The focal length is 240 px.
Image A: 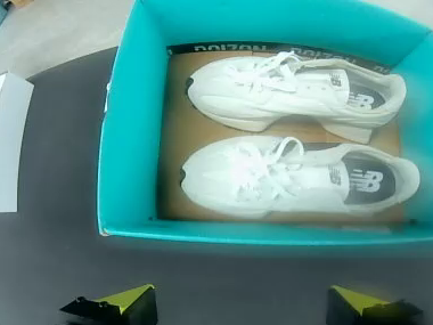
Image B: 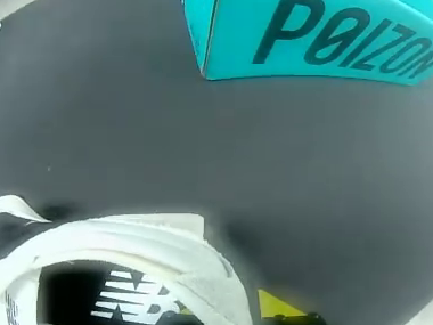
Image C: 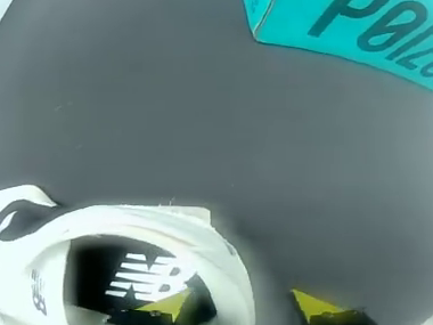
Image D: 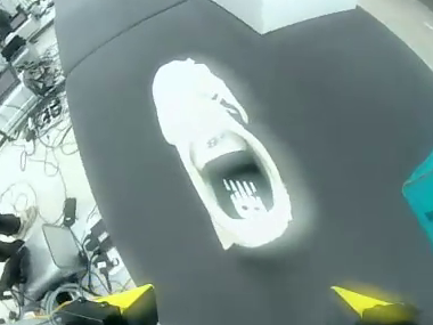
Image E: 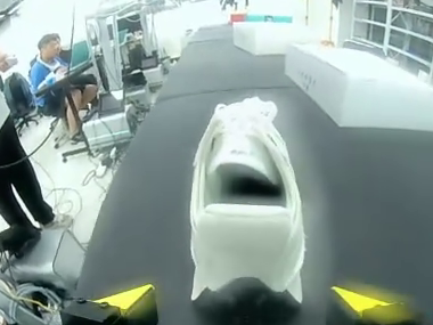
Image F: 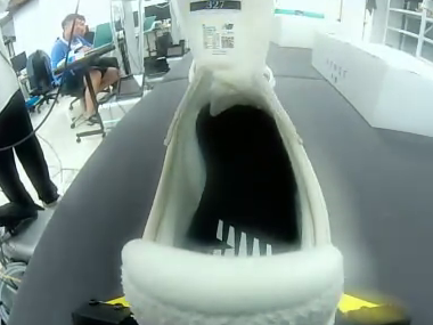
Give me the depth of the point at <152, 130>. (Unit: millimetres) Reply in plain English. The picture puts the point at <152, 130> at a depth of 322 mm.
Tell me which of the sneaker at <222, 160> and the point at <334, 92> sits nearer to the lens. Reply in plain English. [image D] Between the point at <334, 92> and the sneaker at <222, 160>, the nearer to the camera turns out to be the sneaker at <222, 160>.
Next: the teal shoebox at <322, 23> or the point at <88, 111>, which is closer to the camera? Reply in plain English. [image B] In the comparison between the teal shoebox at <322, 23> and the point at <88, 111>, the closer to the camera is the teal shoebox at <322, 23>.
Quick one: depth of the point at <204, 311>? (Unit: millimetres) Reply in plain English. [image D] Looking through the camera, the point at <204, 311> is about 260 mm away.
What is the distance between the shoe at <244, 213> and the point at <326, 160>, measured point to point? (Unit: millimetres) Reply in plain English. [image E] distance from the shoe at <244, 213> to the point at <326, 160> is roughly 246 mm
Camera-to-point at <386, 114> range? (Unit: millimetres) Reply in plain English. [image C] The camera sees the point at <386, 114> at a depth of 246 mm.
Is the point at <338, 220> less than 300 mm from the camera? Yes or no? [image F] yes
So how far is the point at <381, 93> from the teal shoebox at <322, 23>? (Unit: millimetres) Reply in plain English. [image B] The direct distance between the point at <381, 93> and the teal shoebox at <322, 23> works out to 200 mm.
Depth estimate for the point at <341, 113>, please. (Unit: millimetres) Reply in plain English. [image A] The depth of the point at <341, 113> is 254 mm.
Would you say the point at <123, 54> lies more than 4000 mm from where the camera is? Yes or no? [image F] no
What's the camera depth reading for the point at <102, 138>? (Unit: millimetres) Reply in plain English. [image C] The distance between the lens and the point at <102, 138> is 189 mm.
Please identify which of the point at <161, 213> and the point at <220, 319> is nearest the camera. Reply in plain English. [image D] The nearer to the camera, of the point at <161, 213> and the point at <220, 319>, is the point at <220, 319>.
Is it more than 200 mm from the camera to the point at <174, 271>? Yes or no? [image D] yes
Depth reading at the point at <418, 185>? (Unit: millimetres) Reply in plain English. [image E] In camera coordinates, the point at <418, 185> has a depth of 261 mm.
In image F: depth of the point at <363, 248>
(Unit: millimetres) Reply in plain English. From the lens, the point at <363, 248> is about 146 mm away.
